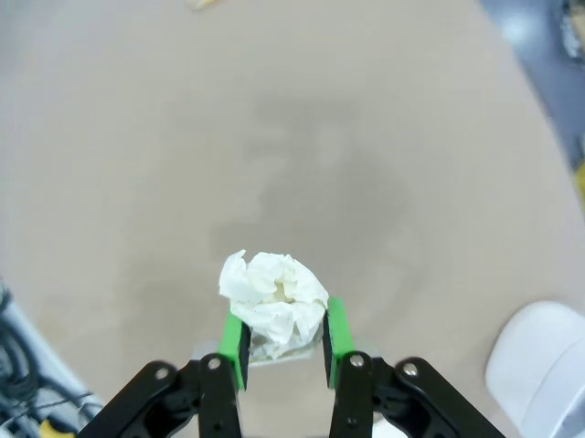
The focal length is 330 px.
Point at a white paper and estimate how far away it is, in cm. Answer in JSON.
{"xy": [275, 294], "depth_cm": 12.6}
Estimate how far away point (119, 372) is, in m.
0.312
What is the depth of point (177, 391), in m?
0.088
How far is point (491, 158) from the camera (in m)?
0.267
